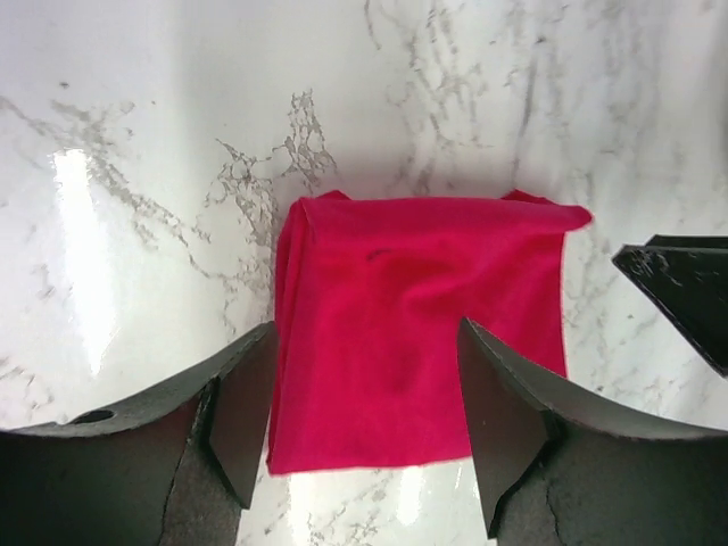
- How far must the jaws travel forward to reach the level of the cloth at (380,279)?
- 0.079 m
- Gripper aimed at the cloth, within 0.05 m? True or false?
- false
